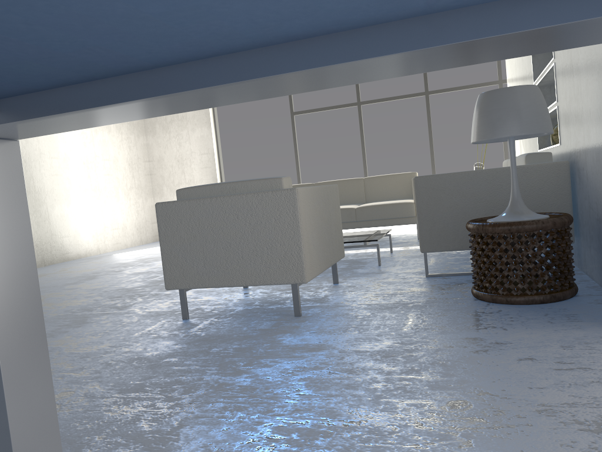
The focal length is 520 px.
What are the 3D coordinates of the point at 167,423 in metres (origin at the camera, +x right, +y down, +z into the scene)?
(-0.36, 0.53, 1.39)

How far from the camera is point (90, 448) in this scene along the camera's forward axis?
129cm

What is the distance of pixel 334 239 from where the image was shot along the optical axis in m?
2.91

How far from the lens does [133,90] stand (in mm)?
688

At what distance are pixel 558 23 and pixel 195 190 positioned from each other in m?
2.18

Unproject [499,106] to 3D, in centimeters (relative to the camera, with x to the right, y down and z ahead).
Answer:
(85, -51, 223)

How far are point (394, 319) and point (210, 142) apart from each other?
643cm

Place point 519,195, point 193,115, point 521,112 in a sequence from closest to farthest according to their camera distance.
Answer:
point 521,112 < point 519,195 < point 193,115

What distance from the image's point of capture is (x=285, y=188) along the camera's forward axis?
96.7 inches

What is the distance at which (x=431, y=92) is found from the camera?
7.23 m

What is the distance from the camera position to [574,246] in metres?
2.91

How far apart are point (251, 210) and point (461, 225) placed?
1228 millimetres

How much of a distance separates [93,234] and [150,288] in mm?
3846

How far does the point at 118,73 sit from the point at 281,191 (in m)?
1.69

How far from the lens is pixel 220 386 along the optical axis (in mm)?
1617

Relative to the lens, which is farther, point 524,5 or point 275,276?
point 275,276

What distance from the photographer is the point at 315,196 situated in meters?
2.61

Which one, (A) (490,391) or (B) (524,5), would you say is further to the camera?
(A) (490,391)

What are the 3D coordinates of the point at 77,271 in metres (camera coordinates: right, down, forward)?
(-2.30, 0.46, 5.36)

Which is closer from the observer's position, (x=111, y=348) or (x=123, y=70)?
(x=123, y=70)

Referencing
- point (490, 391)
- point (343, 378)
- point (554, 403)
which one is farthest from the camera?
point (343, 378)

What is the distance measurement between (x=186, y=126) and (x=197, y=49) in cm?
791

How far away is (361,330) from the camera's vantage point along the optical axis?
2080 millimetres
